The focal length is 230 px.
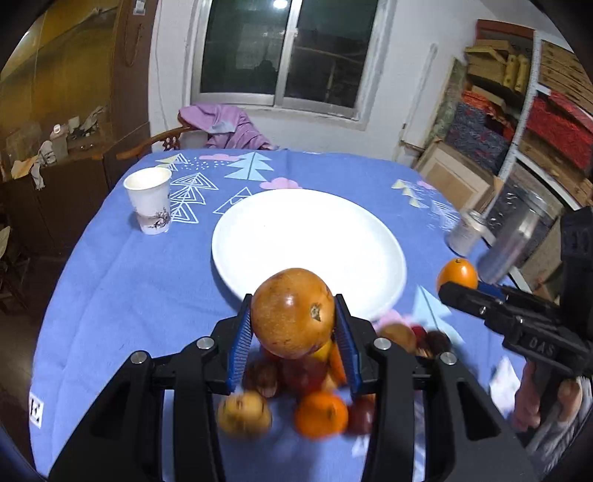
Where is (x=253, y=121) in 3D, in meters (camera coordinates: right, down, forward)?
(-0.237, -0.744, 1.222)

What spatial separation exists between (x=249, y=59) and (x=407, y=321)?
1.52 metres

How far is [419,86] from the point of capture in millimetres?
1084

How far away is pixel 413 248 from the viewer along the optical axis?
380 millimetres

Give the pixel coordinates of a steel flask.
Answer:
(515, 237)

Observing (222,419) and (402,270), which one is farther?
(402,270)

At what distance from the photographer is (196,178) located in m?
0.43

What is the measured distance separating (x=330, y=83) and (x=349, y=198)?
1.21 m

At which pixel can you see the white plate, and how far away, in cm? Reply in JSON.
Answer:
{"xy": [308, 241], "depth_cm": 33.7}

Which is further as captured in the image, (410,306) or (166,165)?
(166,165)

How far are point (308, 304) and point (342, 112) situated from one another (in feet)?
5.20

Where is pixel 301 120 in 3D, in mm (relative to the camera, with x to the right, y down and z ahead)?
(53, -763, 1263)

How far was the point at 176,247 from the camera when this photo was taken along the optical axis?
0.29 m

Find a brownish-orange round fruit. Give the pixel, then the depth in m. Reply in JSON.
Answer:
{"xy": [292, 307], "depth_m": 0.094}

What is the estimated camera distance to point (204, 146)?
1.02 meters

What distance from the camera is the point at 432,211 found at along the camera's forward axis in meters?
0.50

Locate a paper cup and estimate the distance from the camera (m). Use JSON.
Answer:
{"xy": [149, 205], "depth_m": 0.264}

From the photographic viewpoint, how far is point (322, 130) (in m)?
1.31

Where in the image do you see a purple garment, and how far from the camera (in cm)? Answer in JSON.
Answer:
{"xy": [226, 128], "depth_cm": 93.4}

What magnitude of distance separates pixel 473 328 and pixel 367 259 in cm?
21.8

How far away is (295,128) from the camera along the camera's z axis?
4.220ft

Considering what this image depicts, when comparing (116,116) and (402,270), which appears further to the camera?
(116,116)
